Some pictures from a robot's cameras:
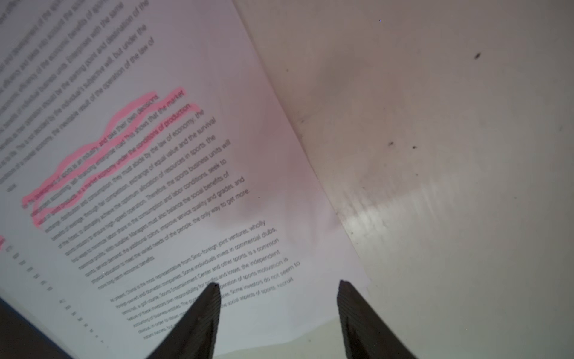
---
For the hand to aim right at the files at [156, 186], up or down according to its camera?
Up.
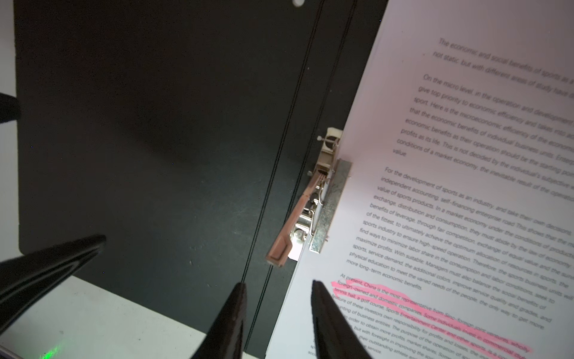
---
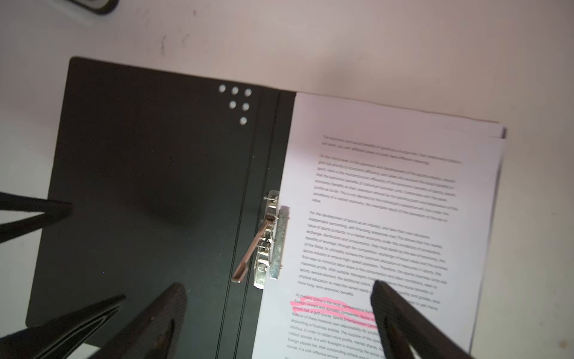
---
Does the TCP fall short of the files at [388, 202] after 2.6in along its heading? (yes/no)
Yes.
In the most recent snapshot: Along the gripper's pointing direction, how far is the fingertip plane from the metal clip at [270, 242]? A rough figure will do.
4in.
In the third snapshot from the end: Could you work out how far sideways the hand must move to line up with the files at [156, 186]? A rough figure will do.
Left 3in.
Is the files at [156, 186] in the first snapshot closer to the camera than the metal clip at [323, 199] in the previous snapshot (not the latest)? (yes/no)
Yes.
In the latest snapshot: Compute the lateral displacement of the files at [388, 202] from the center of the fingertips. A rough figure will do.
Right 5in.
